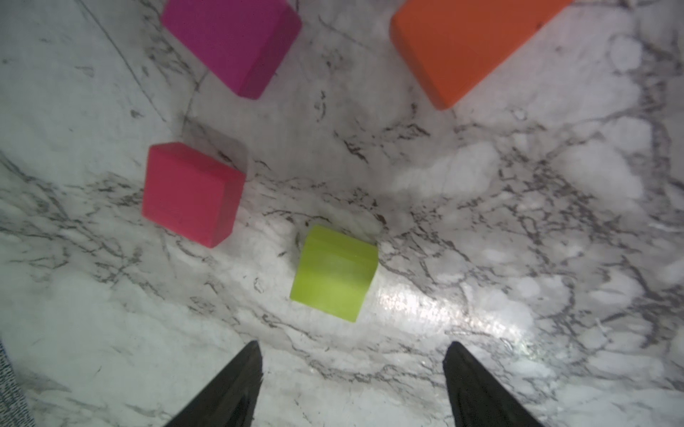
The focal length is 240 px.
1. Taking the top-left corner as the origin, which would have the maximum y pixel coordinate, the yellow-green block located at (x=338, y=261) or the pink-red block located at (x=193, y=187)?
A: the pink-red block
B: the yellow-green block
B
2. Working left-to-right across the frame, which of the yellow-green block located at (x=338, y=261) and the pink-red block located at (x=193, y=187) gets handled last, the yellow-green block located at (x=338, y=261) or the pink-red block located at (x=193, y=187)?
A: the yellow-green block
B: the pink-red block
A
